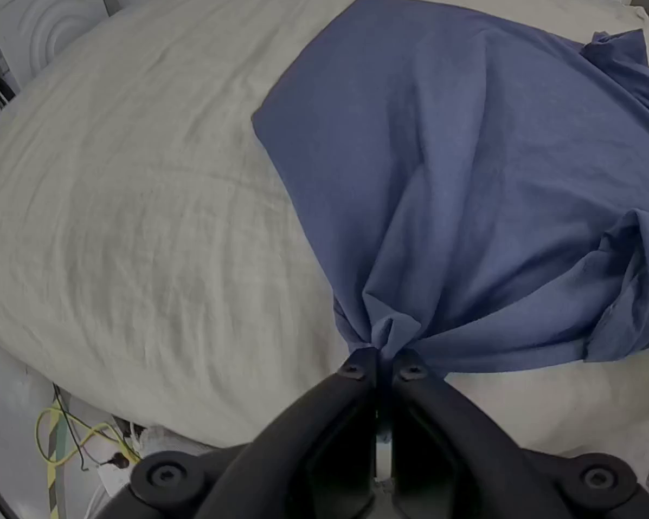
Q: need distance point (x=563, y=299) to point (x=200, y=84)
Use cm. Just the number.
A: 35.7
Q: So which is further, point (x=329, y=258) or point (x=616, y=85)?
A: point (x=616, y=85)
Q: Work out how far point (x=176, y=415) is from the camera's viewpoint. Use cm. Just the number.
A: 14.1
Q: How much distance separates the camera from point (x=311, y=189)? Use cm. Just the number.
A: 18.7
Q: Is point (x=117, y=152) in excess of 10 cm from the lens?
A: Yes.
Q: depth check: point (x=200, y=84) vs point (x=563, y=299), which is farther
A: point (x=200, y=84)
